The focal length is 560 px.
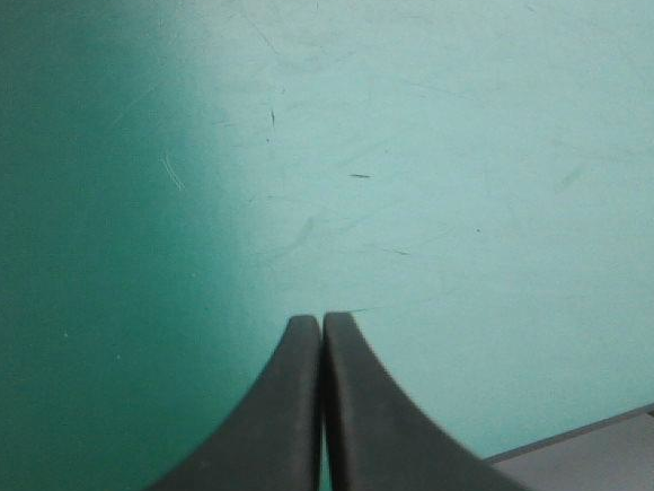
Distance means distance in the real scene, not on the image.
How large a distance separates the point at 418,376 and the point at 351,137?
11.2 cm

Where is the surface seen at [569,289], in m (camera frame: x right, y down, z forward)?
(0.107, 0.019, 0.251)

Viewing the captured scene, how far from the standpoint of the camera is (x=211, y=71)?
267 millimetres

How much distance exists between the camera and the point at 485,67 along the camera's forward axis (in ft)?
0.923

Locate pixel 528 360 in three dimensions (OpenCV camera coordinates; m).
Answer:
(0.084, 0.048, 0.241)

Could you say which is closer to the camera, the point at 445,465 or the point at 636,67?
the point at 445,465

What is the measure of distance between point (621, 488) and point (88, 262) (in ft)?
0.761

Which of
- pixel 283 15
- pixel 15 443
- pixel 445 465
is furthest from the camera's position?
pixel 283 15

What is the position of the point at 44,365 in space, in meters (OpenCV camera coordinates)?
(-0.111, 0.047, 0.223)

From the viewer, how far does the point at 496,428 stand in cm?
23.2

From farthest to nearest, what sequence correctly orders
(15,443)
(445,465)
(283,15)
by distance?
(283,15), (15,443), (445,465)

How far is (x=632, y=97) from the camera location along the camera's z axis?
0.283 meters

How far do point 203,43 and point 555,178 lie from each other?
0.183 m

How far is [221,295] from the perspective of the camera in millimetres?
237

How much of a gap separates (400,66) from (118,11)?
0.144 meters

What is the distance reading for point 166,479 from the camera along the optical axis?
0.216 feet

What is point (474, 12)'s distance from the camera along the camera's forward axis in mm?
290

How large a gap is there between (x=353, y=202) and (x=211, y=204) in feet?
0.211

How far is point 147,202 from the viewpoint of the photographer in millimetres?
245

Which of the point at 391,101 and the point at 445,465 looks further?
the point at 391,101

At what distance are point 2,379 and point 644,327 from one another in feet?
0.868

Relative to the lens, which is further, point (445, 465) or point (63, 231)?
point (63, 231)

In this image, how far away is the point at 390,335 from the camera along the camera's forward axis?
0.782 feet
